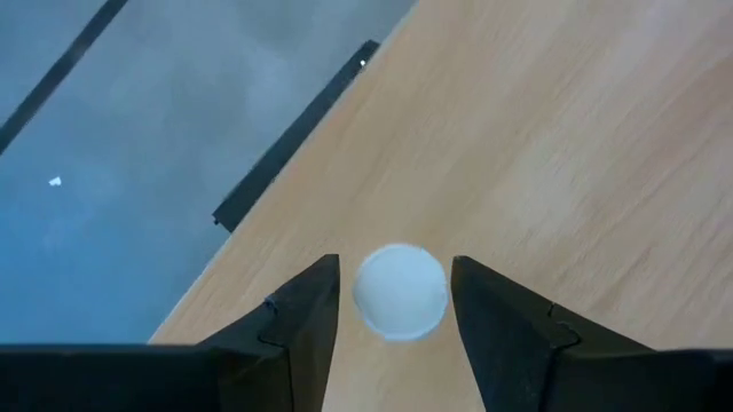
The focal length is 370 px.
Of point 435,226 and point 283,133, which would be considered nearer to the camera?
point 435,226

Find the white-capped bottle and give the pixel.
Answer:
(400,291)

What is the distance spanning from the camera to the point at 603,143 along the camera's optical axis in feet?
0.52

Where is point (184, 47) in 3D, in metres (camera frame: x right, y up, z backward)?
(-0.457, 0.402, -0.913)

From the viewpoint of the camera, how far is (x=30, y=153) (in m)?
0.93

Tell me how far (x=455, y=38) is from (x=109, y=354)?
178mm

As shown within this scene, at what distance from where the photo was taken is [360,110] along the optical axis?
0.17m

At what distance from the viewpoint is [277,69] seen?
0.88 meters

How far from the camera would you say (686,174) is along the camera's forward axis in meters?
0.15

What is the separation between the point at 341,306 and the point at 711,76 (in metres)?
0.19

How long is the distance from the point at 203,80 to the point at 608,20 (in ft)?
3.03

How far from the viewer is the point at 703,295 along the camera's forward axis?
5.83 inches

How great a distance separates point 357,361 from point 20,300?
112.3cm

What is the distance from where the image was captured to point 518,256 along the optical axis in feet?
0.52

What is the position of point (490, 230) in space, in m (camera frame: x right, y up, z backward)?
(0.053, -0.009, -0.160)

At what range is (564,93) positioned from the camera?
0.536 feet

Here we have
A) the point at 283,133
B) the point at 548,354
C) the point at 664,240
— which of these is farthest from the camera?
the point at 283,133

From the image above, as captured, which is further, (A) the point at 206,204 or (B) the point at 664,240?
(A) the point at 206,204
